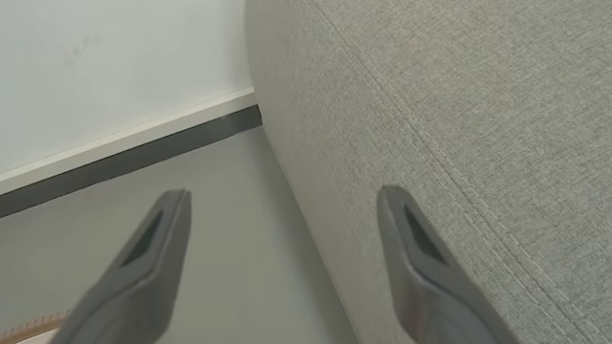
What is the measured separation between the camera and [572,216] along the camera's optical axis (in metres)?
0.176

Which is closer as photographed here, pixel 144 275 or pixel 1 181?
pixel 144 275

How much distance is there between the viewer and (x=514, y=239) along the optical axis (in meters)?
0.184

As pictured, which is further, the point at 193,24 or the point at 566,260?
the point at 193,24

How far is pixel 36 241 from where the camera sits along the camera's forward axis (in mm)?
642

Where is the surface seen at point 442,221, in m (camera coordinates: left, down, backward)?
(-0.060, 0.022, -0.209)

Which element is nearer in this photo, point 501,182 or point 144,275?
point 144,275

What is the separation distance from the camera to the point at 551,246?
6.92 inches

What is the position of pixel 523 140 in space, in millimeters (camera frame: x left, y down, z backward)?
(-91, -13, -197)

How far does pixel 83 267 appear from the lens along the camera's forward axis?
0.602m

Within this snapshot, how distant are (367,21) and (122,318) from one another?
24.0cm

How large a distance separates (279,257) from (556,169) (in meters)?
0.405

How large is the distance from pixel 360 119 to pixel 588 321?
0.145m

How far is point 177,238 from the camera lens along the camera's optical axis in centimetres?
10.1

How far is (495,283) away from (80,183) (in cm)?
64.0

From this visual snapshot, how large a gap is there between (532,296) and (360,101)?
0.442 ft

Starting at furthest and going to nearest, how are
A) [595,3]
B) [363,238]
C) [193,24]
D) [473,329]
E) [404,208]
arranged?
[193,24] > [363,238] > [595,3] > [404,208] > [473,329]

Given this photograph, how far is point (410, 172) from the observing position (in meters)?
0.228

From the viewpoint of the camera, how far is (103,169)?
679 millimetres

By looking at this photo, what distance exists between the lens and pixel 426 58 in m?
0.243

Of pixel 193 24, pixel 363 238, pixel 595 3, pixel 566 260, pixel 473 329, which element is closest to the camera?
pixel 473 329

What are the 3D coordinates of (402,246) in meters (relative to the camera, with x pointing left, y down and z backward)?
(-0.019, 0.015, -0.096)

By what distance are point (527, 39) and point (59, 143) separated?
0.596 metres
